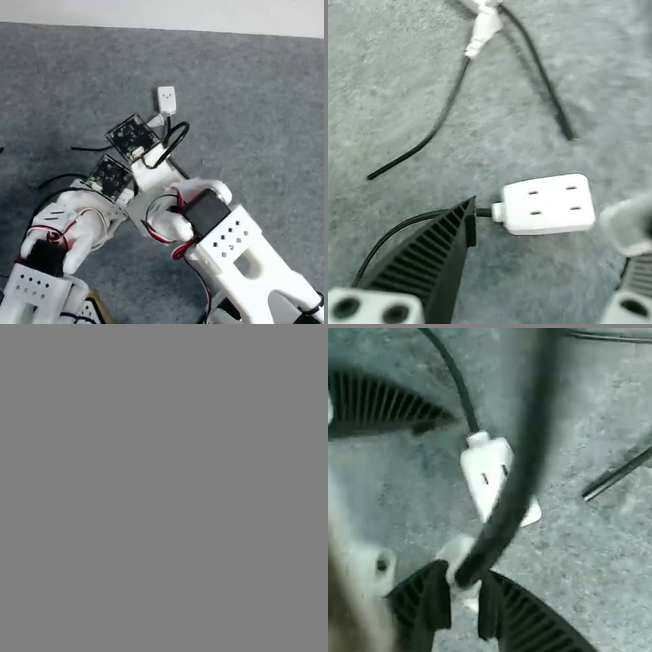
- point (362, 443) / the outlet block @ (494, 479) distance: 8.0 centimeters
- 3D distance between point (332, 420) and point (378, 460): 11.6 centimeters
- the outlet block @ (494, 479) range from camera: 22.2 centimeters
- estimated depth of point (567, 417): 24.3 centimeters
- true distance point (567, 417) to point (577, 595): 10.0 centimeters
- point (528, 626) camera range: 9.7 centimeters
